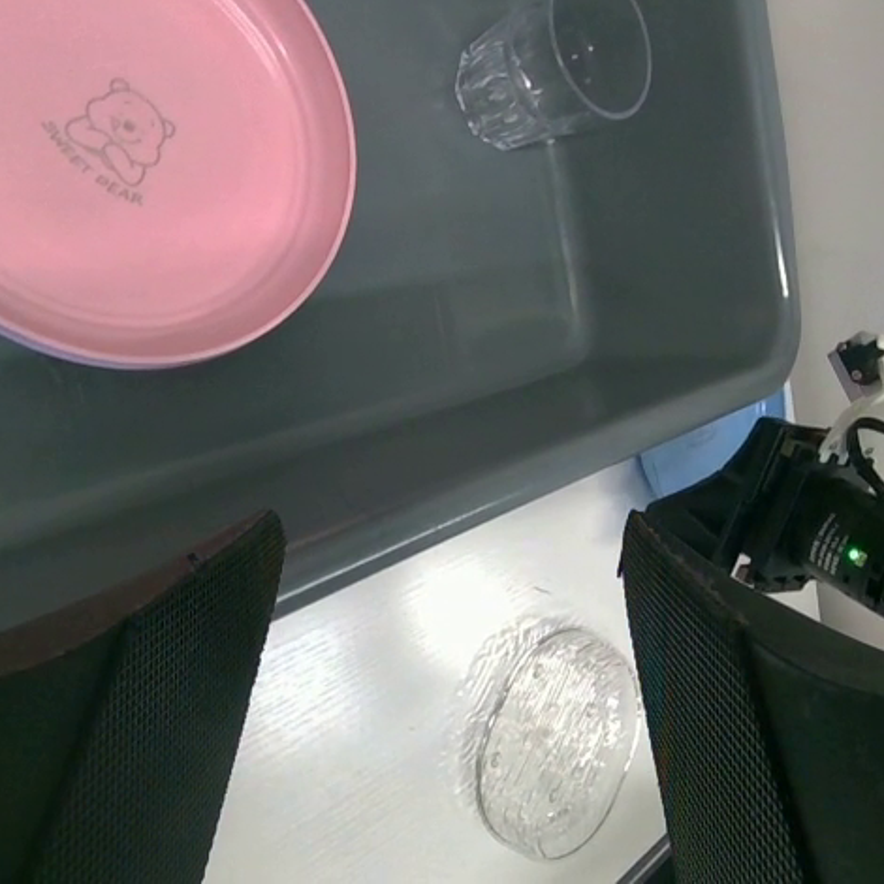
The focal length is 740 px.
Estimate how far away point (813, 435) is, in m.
0.407
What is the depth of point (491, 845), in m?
0.470
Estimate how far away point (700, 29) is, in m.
0.412
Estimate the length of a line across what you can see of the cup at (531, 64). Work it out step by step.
Actual size ≈ 11.6 cm
Endpoints: (455, 84), (648, 36)
Apparent size = sqrt((648 - 455)^2 + (84 - 36)^2) = 199 px
